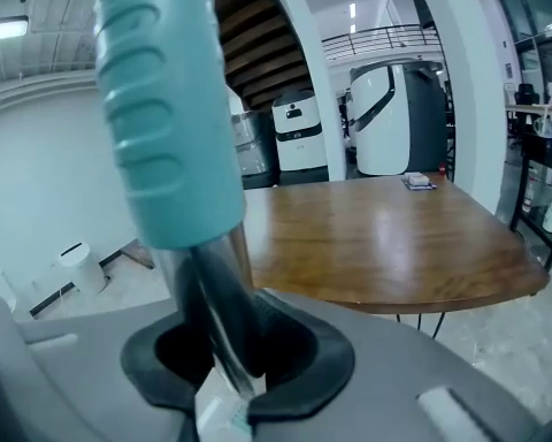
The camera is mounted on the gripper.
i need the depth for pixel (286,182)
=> Its depth is about 198.0 centimetres.
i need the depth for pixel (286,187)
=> Its depth is about 82.6 centimetres.
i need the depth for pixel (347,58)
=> Its depth is about 426.7 centimetres.
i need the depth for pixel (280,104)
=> Its depth is about 161.4 centimetres.
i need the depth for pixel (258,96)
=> Its depth is about 253.1 centimetres.
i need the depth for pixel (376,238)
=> Its depth is about 37.2 centimetres.
